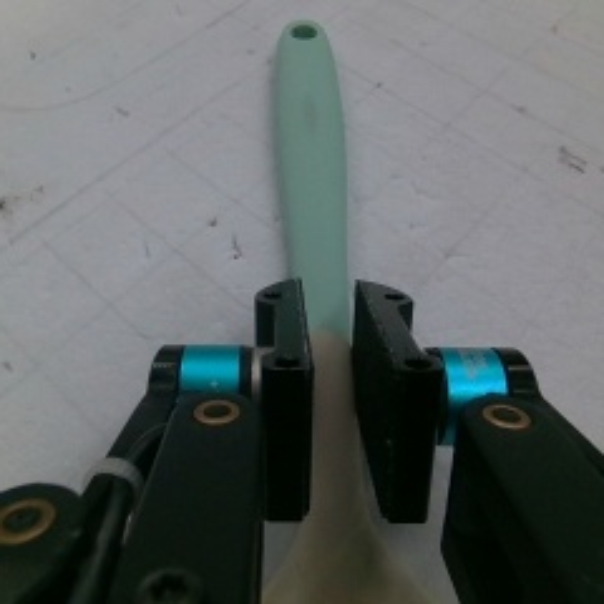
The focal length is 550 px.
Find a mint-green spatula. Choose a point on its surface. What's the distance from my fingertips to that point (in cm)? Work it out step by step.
Where the fingertips would meet: pixel (323, 338), depth: about 11.4 cm
Mint-green spatula: pixel (313, 190), depth: about 12.8 cm
Forward = object depth - fingertip depth = 12.8 - 11.4 = 1.4 cm
Right of the fingertips: about -0.1 cm
Down from the fingertips: about -3.4 cm
Total distance = sqrt(forward^2 + right^2 + down^2) = sqrt(1.4^2 + (-0.1)^2 + (-3.4)^2) = 3.7 cm
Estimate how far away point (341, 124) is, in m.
0.143
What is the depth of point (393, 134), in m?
0.148
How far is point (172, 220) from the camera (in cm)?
13.2
